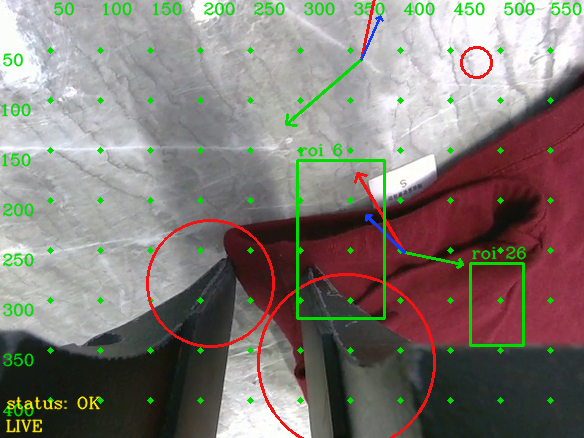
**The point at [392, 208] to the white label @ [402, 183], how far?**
0.4 inches

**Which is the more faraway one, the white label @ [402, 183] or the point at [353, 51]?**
the white label @ [402, 183]

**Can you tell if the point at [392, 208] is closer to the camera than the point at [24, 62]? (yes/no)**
no

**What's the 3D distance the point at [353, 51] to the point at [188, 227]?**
3.3 inches

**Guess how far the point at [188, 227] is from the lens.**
5.8 inches

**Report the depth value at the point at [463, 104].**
6.2 inches

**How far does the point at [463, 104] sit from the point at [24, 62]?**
5.9 inches

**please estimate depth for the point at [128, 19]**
4.3 inches

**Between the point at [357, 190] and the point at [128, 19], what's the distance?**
3.9 inches

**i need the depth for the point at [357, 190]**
6.4 inches

